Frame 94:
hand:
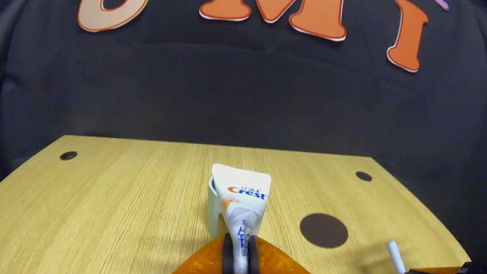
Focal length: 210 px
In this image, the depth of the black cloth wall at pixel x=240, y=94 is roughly 21 inches.
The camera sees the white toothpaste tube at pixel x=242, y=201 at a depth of 5 inches.
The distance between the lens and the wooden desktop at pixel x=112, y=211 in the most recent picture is 11 inches.
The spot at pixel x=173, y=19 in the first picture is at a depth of 16 inches.
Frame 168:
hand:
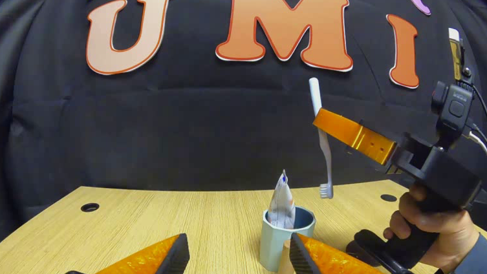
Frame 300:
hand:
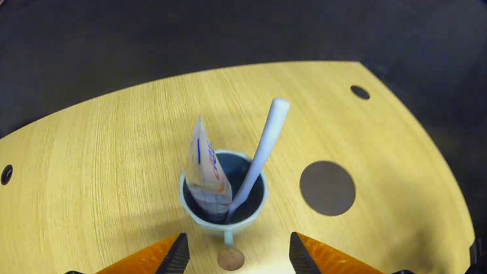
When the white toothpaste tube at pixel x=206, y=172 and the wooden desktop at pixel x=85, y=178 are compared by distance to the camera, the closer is the white toothpaste tube.
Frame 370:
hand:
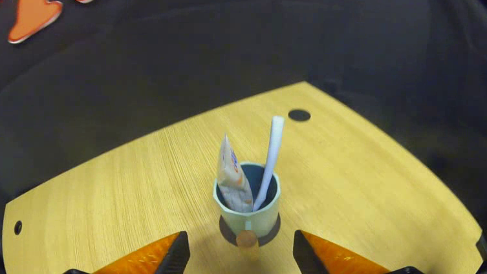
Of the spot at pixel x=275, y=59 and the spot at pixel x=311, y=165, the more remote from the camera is the spot at pixel x=275, y=59.
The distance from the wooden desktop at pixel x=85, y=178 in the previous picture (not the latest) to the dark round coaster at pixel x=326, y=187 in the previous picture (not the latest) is 17 inches.
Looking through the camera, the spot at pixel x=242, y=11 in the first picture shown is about 16 inches away.
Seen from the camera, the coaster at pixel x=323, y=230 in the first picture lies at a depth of 13 inches.
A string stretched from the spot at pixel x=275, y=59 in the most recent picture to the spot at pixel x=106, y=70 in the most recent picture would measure 16 inches.
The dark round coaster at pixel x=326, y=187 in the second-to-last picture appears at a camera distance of 13 inches.
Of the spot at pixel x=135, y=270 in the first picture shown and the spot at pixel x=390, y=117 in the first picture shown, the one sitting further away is the spot at pixel x=390, y=117 in the first picture shown.
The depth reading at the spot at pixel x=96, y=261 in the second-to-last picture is 8 inches.
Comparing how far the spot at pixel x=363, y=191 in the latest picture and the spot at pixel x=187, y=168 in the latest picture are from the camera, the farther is the spot at pixel x=187, y=168 in the latest picture.
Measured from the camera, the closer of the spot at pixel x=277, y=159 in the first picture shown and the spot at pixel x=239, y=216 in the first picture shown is the spot at pixel x=239, y=216 in the first picture shown.
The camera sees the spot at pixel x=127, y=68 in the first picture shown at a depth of 18 inches.
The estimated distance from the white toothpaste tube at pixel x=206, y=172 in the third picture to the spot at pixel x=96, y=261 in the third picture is 11 inches.
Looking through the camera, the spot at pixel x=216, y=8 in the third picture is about 11 inches away.
